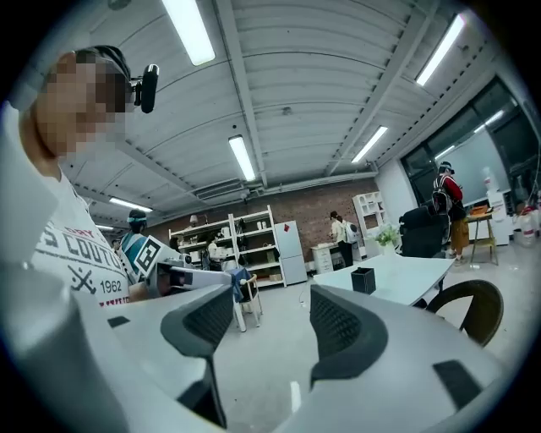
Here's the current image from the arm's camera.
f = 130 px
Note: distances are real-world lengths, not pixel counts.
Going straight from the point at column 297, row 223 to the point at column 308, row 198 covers 85 cm.
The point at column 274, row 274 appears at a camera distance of 297 cm.
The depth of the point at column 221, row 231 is 305 cm.
